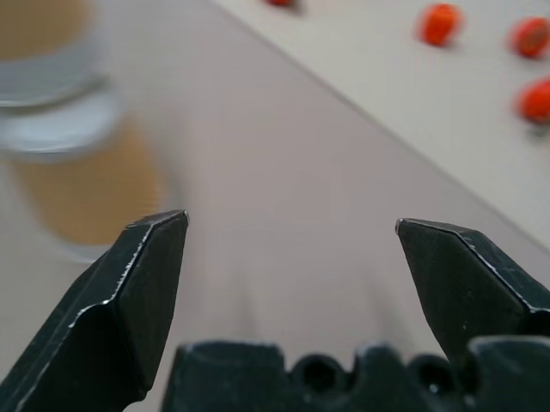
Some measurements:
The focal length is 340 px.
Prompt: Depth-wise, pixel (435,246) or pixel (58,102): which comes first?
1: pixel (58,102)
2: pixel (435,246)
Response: 2

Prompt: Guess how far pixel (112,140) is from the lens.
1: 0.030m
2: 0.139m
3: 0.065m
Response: 2

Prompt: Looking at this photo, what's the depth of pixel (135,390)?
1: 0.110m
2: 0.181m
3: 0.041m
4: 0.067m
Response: 4

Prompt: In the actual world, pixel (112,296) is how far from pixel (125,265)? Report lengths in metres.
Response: 0.008m.

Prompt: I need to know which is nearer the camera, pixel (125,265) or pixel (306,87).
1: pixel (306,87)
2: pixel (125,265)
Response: 2

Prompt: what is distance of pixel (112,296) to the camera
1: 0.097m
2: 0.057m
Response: 2

